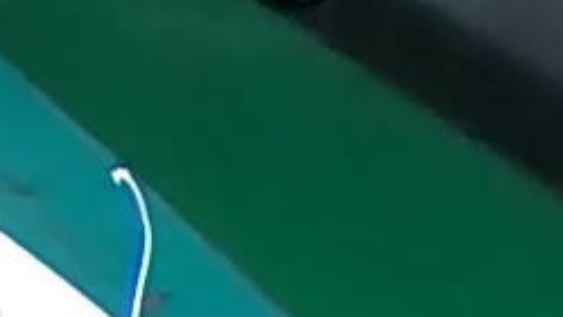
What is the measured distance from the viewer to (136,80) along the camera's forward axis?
2.385ft

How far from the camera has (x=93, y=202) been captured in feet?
1.483

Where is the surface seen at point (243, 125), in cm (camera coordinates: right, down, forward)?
(-2.1, -1.8, 70.0)

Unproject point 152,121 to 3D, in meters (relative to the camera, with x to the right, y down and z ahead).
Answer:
(-0.072, -0.021, 0.722)

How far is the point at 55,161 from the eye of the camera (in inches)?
17.61

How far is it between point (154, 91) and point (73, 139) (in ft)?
0.906

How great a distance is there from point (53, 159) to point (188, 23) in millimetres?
264

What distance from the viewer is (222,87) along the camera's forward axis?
691 millimetres

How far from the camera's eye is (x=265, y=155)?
0.694m

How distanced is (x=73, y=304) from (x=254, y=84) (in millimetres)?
354

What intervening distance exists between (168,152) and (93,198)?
273 millimetres

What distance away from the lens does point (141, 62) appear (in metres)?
0.719

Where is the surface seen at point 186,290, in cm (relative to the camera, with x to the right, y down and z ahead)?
(-3.0, 4.2, 41.2)

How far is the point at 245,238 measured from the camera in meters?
0.703

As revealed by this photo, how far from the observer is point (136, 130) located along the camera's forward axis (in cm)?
72.3

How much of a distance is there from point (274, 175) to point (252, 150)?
2.5 cm

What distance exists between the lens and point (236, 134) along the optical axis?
27.76 inches
